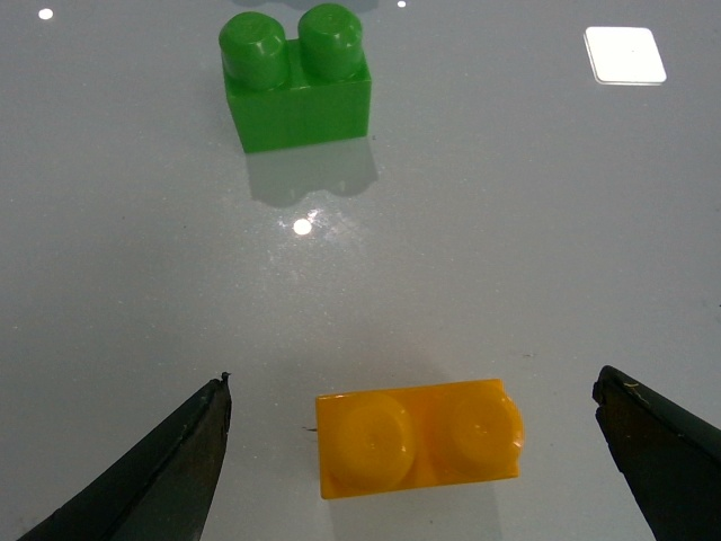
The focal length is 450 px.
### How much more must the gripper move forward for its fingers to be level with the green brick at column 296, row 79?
13.3 centimeters.

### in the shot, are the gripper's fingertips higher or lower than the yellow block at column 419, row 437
Higher.

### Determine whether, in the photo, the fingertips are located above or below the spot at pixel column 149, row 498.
Above.

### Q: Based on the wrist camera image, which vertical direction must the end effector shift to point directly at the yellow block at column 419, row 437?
Down.

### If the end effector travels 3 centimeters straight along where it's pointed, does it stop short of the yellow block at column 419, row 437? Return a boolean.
False

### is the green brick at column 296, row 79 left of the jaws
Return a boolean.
True

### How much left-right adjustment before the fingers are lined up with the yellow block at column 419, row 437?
0.9 centimeters right.

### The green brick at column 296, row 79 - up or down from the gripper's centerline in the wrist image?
Up.

